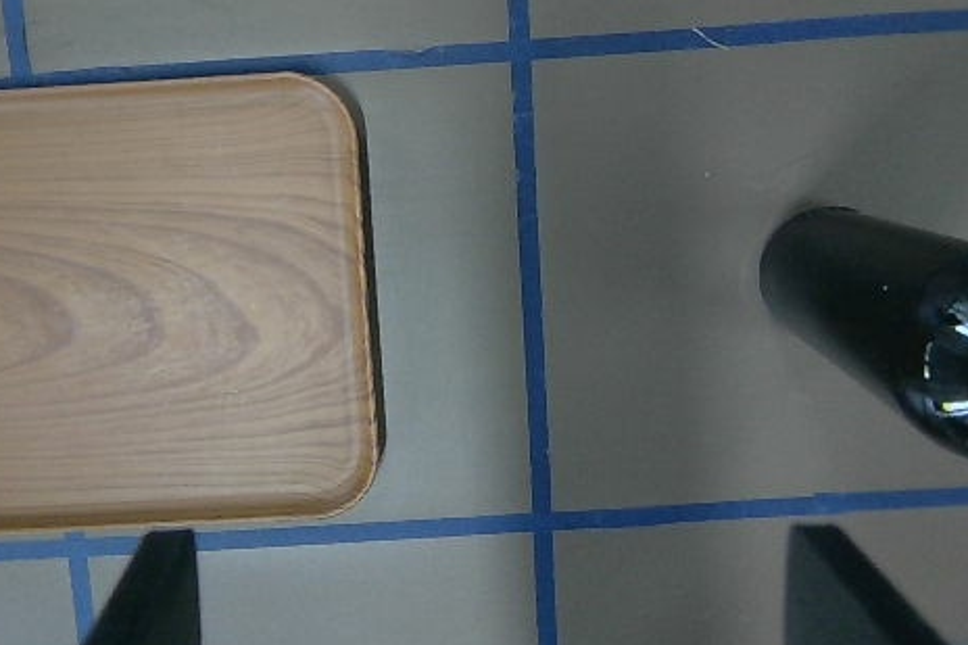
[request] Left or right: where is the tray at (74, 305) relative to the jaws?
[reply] left
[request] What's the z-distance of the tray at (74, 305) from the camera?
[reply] approx. 19.2 inches
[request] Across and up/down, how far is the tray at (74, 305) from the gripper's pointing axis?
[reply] left by 7.2 inches, down by 1.2 inches
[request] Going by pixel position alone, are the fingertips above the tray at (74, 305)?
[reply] no
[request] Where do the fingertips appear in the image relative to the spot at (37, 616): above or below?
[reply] above
